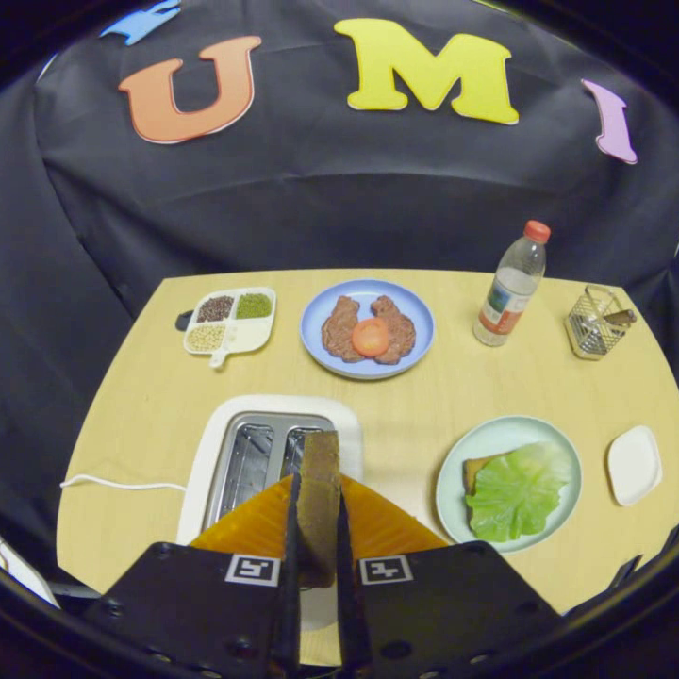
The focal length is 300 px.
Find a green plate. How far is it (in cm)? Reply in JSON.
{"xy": [506, 432], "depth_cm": 31.9}
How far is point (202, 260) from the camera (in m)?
0.70
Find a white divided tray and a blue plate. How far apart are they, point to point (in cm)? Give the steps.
White divided tray: pixel (247, 331), depth ≈ 47.8 cm
Blue plate: pixel (364, 289), depth ≈ 52.0 cm
Gap in the image plane ≈ 21.2 cm
Depth gap = 52.0 - 47.8 = 4.2 cm
Straight-line distance = sqrt(gap in the image plane^2 + depth gap^2) = sqrt(21.2^2 + 4.2^2) = 21.6 cm
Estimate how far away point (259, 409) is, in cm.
21.6
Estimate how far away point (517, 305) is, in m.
0.35
